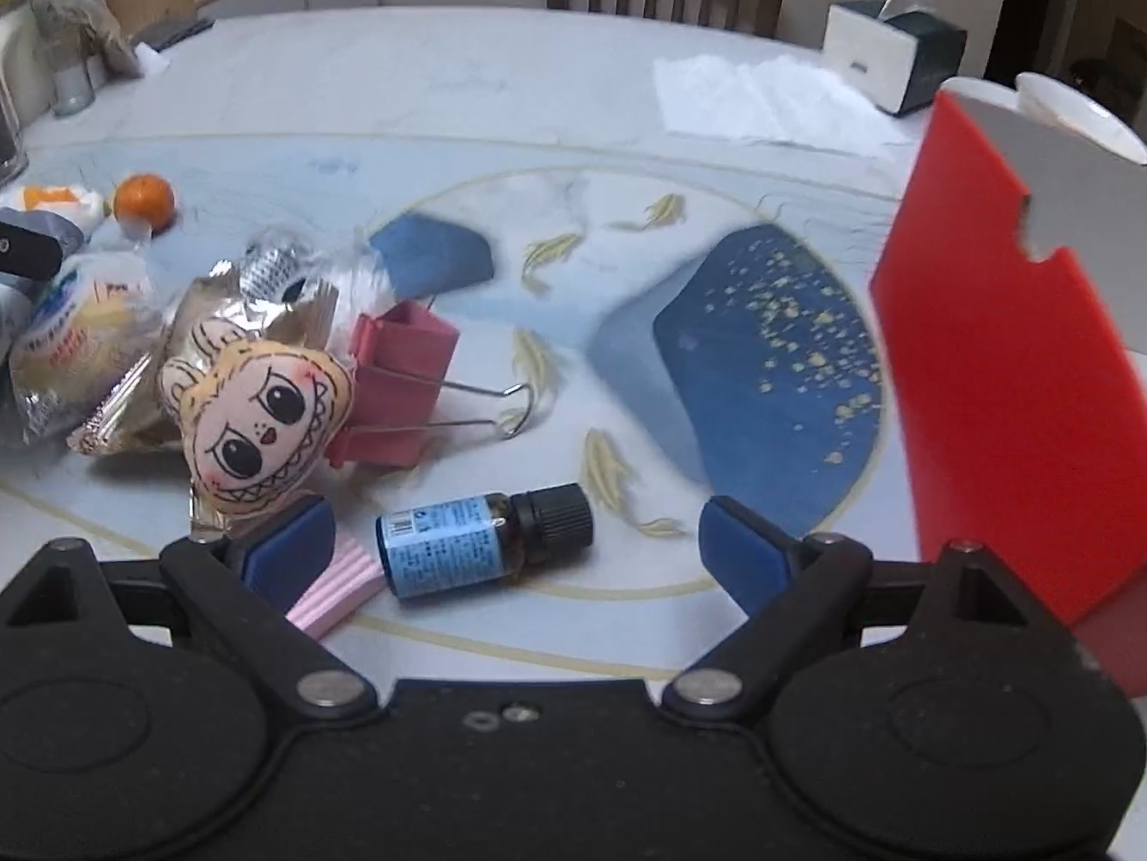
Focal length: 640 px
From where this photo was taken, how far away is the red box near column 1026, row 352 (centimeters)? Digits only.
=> 14.0
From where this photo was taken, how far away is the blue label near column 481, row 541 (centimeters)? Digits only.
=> 17.1
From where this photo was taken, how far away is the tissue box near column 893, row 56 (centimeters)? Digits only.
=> 40.8
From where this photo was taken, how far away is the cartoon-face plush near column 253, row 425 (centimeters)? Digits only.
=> 15.8
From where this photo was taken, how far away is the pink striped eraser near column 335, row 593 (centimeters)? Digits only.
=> 17.6
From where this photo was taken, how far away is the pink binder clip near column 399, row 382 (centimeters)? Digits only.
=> 19.5
